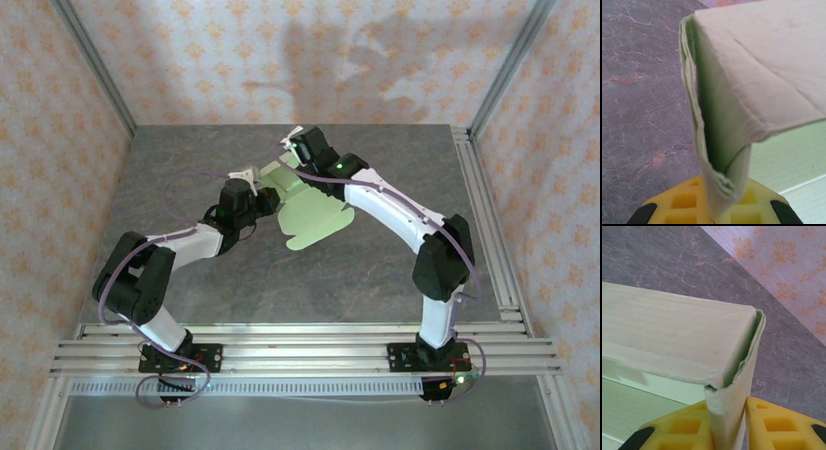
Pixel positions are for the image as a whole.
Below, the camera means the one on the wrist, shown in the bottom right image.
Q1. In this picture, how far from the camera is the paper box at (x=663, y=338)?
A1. Looks like 7.1 centimeters.

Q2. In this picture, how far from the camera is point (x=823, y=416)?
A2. Looks like 40.8 centimeters.

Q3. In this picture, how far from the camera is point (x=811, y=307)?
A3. Looks like 41.8 centimeters.

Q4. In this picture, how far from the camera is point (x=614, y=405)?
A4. Looks like 16.1 centimeters.

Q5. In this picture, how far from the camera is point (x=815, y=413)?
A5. Looks like 39.8 centimeters.

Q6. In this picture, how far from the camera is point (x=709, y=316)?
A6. Looks like 8.2 centimeters.

